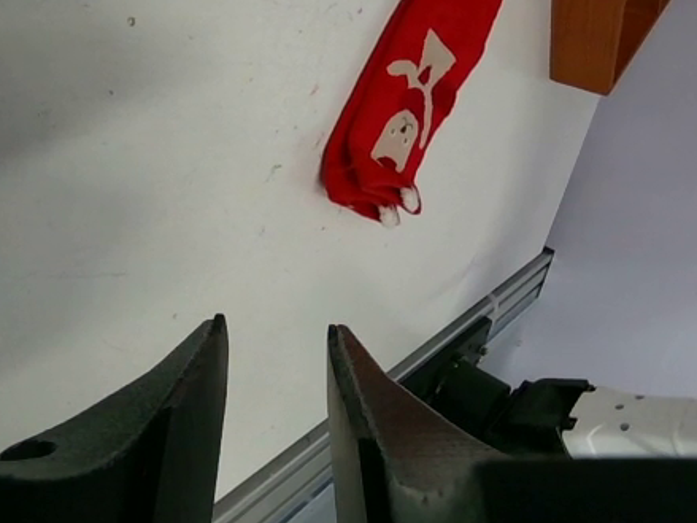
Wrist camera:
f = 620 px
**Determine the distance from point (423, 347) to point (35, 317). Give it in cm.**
roughly 40.8 cm

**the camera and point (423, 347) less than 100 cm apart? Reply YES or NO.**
YES

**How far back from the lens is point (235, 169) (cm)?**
roughly 25.8 cm

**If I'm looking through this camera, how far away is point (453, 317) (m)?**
roughly 0.598 m

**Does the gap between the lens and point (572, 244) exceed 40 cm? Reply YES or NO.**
YES

